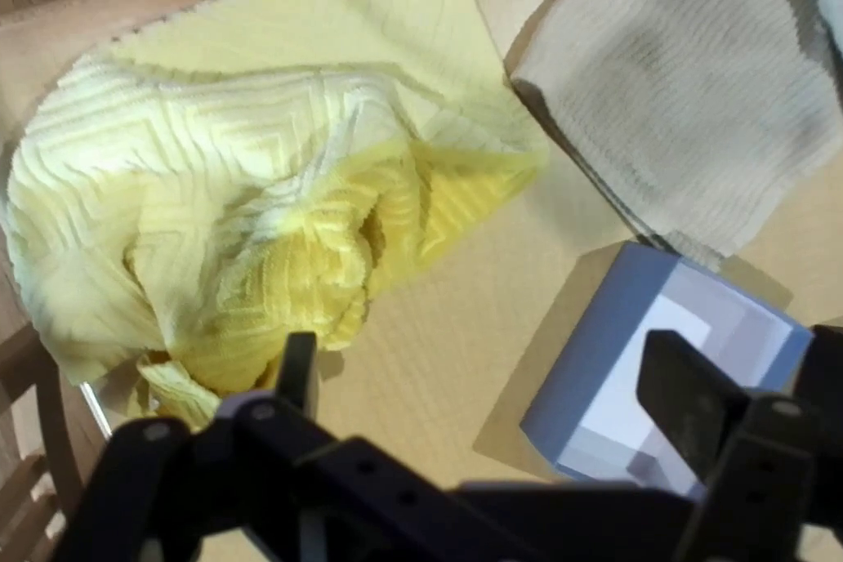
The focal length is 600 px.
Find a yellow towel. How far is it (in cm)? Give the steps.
Location: (266, 152)
Endpoints: (25, 304), (492, 47)
Size in pixels = sqrt((492 - 25)^2 + (304 - 47)^2) = 533 px
Actual size: about 31.1 cm
Depth = focal length * actual size / size in pixels = 600 * 31.1 / 533 = 35.0 cm
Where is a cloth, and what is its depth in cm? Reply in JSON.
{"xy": [698, 92], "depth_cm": 38.8}
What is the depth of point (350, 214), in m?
0.33
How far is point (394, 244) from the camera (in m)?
0.36
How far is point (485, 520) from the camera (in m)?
0.08
